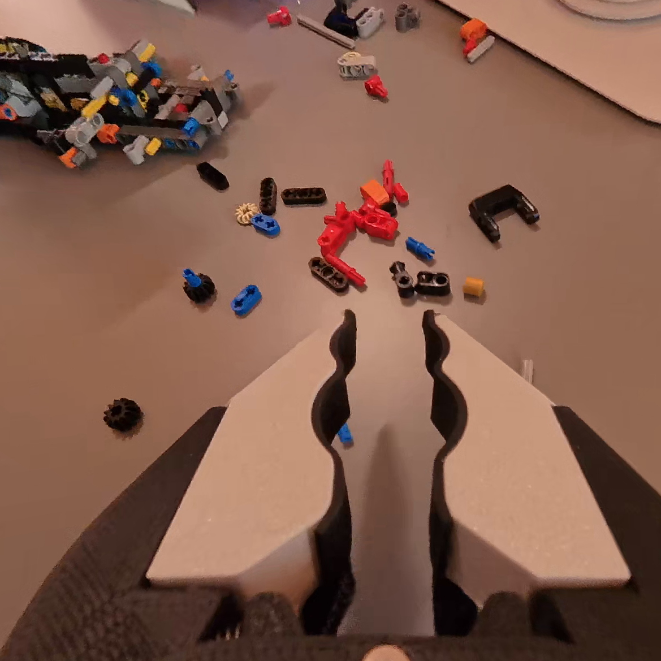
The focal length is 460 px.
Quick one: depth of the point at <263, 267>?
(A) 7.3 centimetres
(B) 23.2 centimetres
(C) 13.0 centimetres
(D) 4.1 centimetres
(B)
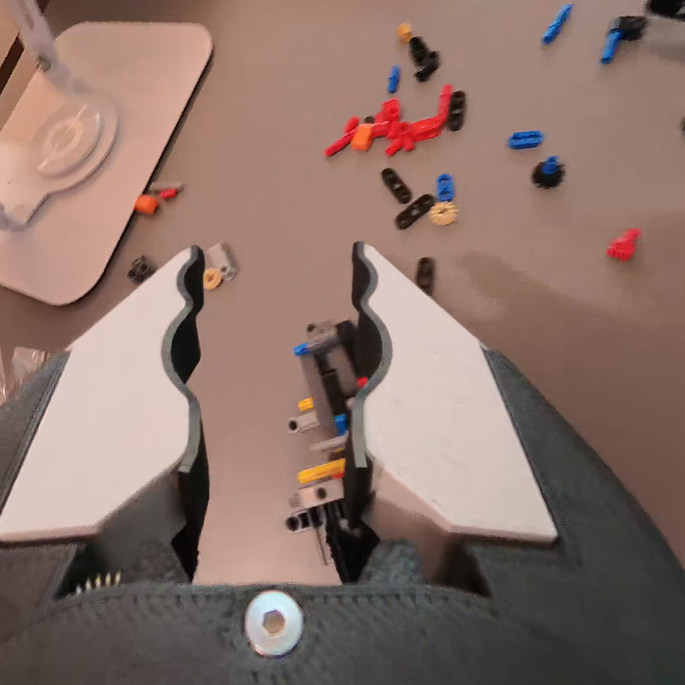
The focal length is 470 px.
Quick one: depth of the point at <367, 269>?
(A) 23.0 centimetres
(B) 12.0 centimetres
(B)
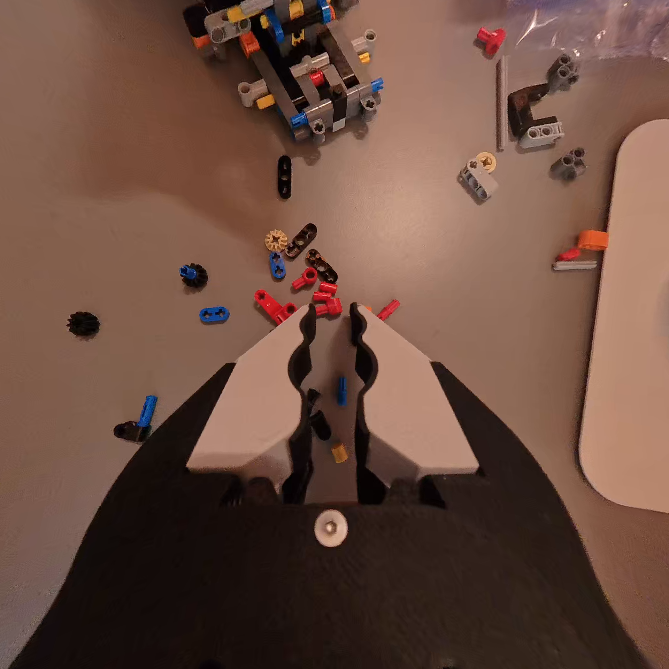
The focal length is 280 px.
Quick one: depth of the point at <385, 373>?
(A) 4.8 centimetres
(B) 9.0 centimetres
(B)
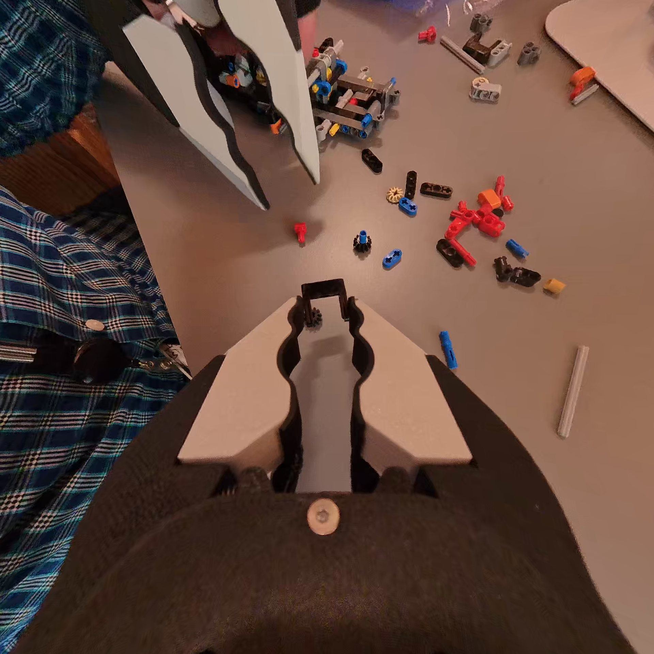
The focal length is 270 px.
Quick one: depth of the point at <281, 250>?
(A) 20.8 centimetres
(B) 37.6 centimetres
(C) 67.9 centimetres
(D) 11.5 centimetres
(A)
